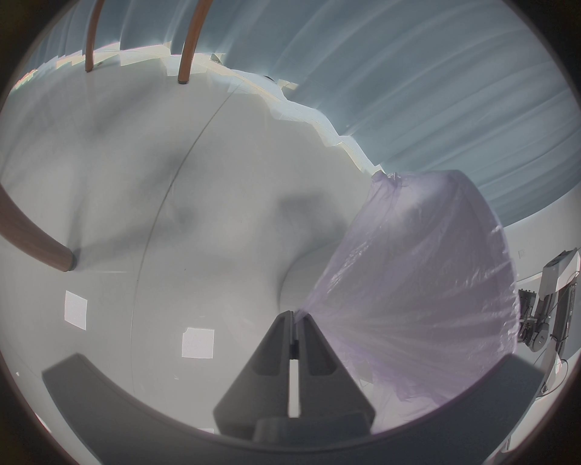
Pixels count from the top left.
Given the point at column 231, row 317 and the point at column 229, row 137, return the one closer to the camera. the point at column 231, row 317
From where the camera sits, does the point at column 223, row 242 lie nearer than the point at column 265, row 215? yes
In this image, is the point at column 255, row 308 over 460 mm away from the camera? no
Measure the point at column 314, row 173 to the point at column 255, row 308, straight line. 344 mm
Which is nearer to the camera, would you say: the point at column 241, row 125 or the point at column 314, row 173? the point at column 241, row 125
Can you measure the point at column 241, row 125 to the point at column 223, row 242? 271 mm
